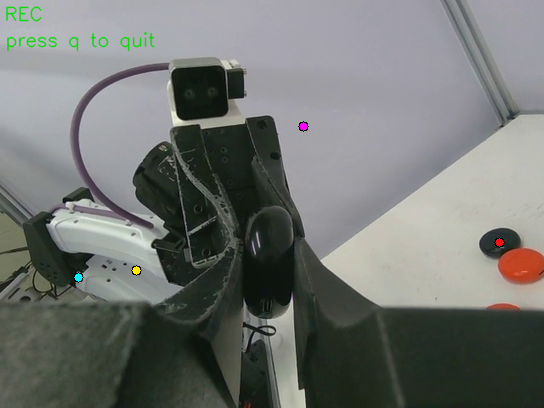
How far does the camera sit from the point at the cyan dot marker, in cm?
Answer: About 46.8 centimetres from the camera.
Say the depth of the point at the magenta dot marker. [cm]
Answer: Estimated at 75.0 centimetres.
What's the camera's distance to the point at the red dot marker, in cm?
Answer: I'd say 44.5 centimetres.
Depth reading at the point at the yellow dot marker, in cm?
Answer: About 49.4 centimetres from the camera.
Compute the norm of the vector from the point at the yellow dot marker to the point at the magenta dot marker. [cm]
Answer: Straight line: 46.6 centimetres.
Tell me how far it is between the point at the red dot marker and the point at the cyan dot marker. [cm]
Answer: Around 58.8 centimetres, point to point.
